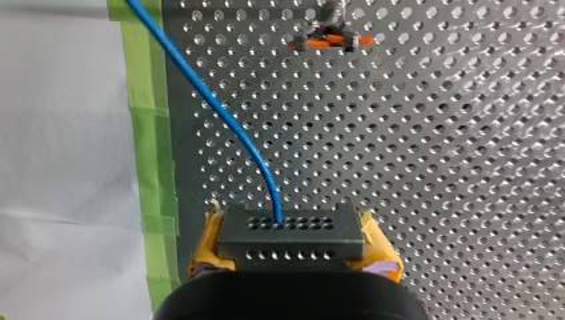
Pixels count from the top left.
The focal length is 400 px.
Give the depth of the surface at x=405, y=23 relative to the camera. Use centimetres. Estimated at 33.6 centimetres.
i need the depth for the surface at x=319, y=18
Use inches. Roughly 13.5 inches.
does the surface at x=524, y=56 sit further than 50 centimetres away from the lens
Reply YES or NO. NO
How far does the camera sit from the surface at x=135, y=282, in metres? Depth: 0.512 metres.
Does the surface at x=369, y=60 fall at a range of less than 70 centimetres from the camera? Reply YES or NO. YES
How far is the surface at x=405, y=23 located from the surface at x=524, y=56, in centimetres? That's roughly 10.2 centimetres.
